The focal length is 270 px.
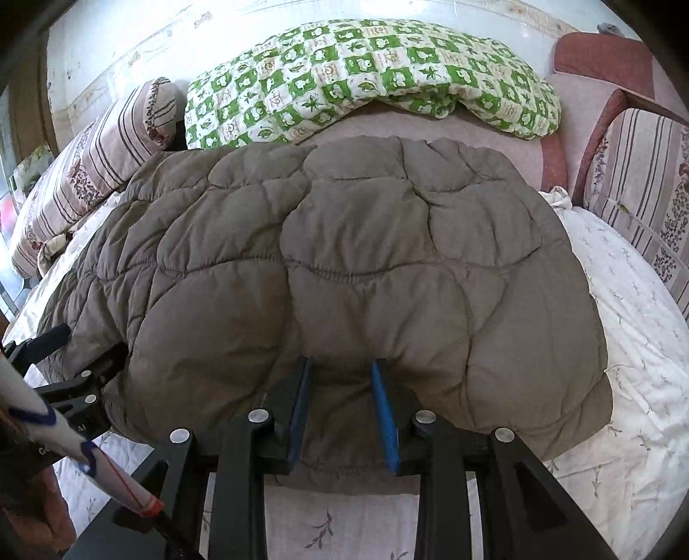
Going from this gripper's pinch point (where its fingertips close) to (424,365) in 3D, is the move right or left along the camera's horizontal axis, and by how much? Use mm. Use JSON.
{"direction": "right", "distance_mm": 39}

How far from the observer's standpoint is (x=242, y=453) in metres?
0.06

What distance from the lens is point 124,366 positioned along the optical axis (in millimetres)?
124

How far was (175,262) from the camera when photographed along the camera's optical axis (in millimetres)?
139

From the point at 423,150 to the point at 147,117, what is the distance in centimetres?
57.9

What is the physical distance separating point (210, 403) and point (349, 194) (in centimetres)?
15.4

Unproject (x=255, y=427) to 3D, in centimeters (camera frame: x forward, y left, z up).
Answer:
(6.9, 2.5, -3.9)

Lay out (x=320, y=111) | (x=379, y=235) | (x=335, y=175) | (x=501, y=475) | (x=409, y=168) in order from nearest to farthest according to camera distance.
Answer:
(x=501, y=475), (x=379, y=235), (x=335, y=175), (x=409, y=168), (x=320, y=111)

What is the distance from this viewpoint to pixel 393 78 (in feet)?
0.88

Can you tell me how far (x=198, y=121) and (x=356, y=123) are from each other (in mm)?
288

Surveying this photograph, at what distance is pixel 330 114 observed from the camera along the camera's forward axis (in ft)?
1.12

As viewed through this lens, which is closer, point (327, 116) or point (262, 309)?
point (262, 309)

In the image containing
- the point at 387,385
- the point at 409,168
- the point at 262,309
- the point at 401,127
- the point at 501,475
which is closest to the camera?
the point at 501,475

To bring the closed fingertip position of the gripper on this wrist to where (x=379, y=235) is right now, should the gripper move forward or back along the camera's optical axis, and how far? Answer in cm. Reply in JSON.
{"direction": "forward", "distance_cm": 2.1}

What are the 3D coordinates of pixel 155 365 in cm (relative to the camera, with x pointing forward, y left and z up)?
(11.1, 9.7, -3.6)

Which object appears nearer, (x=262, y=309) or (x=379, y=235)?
(x=262, y=309)

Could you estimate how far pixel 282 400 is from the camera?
8.6 centimetres

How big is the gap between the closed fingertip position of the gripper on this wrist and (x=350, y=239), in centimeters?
7.4

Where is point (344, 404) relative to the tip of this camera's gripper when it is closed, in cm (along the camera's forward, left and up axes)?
(-1.6, -0.1, -1.2)

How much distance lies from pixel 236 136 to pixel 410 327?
0.41 meters

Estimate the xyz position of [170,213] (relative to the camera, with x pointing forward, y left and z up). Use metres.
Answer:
(0.164, 0.130, 0.064)

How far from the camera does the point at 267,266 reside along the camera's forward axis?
141 millimetres

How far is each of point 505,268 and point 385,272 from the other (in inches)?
3.02

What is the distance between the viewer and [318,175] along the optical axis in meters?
0.19

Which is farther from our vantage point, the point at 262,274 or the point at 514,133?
the point at 514,133

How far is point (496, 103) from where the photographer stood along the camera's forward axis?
266 millimetres

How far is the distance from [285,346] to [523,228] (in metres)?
0.17
